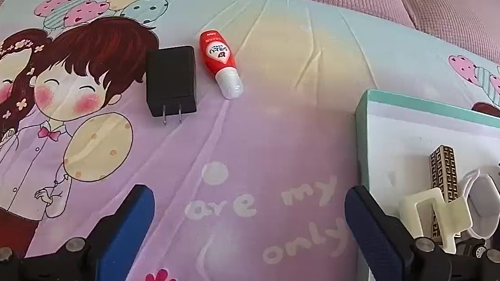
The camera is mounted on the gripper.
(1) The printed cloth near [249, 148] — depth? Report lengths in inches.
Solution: Depth: 8.2 inches.
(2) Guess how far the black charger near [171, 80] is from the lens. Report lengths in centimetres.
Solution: It's about 20.9 centimetres away.
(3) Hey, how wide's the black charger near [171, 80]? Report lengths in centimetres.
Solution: About 4.1 centimetres.
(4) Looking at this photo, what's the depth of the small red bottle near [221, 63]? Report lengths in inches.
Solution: The small red bottle near [221, 63] sits about 9.2 inches away.
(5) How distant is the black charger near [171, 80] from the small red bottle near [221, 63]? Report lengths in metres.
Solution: It comes to 0.048 metres.
